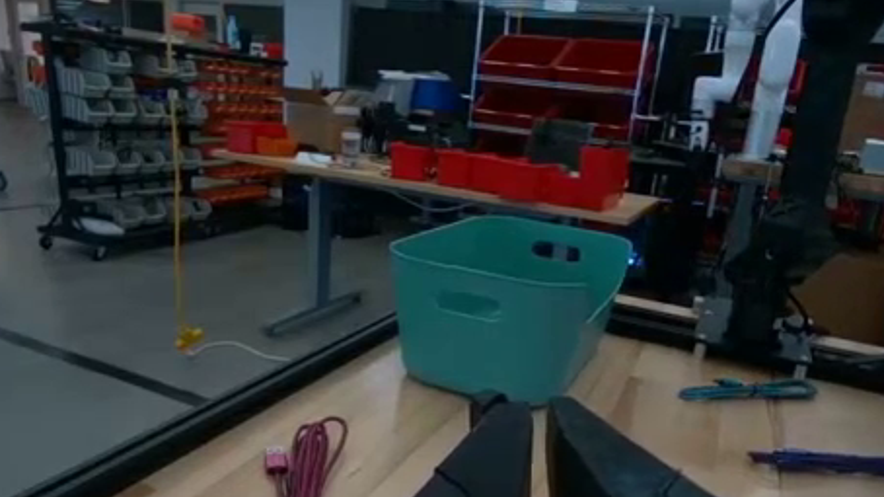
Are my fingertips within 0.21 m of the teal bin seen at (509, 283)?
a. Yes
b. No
b. No
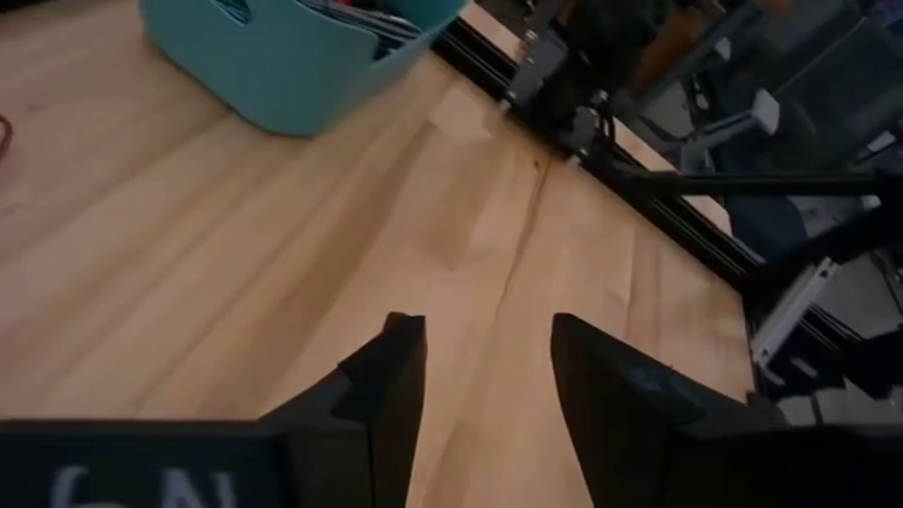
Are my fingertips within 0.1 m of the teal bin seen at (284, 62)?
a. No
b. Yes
a. No
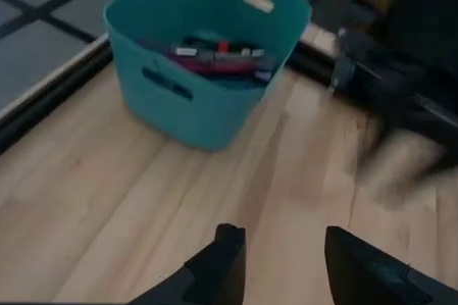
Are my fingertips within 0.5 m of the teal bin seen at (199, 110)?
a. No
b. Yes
b. Yes
